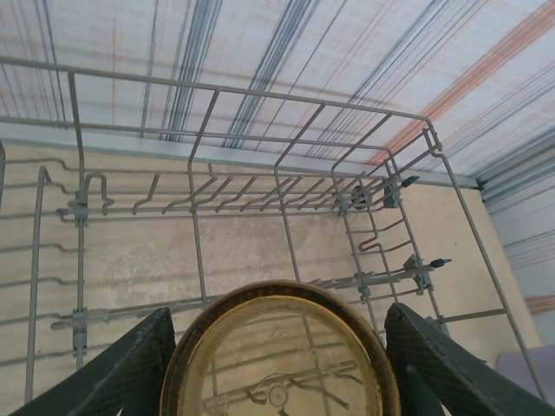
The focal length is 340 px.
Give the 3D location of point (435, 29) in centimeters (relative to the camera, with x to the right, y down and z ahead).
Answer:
(17.4, -18.9, 35.9)

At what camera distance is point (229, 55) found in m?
0.352

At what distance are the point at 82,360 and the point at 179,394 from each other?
0.287m

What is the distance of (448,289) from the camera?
1.720ft

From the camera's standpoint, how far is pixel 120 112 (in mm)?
402

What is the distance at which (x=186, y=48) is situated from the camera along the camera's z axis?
33.7 centimetres

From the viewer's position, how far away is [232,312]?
0.298 feet

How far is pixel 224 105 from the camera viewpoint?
41.8cm

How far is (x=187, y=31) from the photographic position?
32.0cm

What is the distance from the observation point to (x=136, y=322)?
1.095ft

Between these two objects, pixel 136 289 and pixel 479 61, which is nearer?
pixel 136 289

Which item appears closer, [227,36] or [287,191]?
[227,36]

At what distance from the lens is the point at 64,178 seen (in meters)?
0.363

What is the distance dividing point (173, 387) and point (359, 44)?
1.232 feet

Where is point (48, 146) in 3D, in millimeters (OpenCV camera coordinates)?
(-255, -67, 377)

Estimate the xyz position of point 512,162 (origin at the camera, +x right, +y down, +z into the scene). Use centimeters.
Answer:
(46.5, -8.5, 65.3)

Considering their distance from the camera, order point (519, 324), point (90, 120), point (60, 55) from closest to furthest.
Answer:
point (60, 55)
point (90, 120)
point (519, 324)

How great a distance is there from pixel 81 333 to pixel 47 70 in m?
0.258

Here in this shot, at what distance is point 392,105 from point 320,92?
11.5 cm

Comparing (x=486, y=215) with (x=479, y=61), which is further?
(x=486, y=215)

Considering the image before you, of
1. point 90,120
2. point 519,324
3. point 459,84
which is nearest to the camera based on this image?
point 90,120

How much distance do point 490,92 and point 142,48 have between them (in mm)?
453

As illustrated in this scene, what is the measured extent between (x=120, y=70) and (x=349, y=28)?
0.786ft
